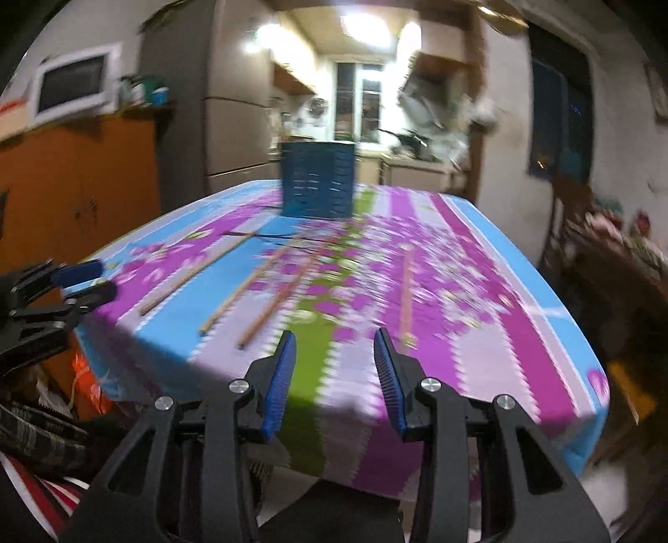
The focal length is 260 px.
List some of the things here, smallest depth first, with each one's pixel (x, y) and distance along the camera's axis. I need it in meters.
wooden chopstick: [249, 334], 0.190 m
wooden chopstick: [144, 309], 0.207 m
wooden chopstick: [406, 317], 0.221 m
striped floral tablecloth: [208, 288], 0.248 m
dark blue plastic basket: [318, 178], 0.421 m

